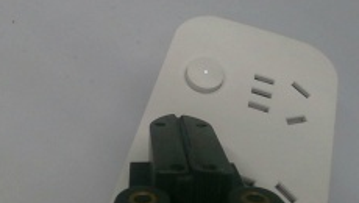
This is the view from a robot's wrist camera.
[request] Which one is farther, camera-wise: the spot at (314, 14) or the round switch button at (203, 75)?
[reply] the spot at (314, 14)
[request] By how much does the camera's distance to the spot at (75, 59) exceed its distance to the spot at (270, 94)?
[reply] 1.0 in
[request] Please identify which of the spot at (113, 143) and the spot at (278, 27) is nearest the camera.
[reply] the spot at (113, 143)
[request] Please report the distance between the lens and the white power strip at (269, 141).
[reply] 4.7 in
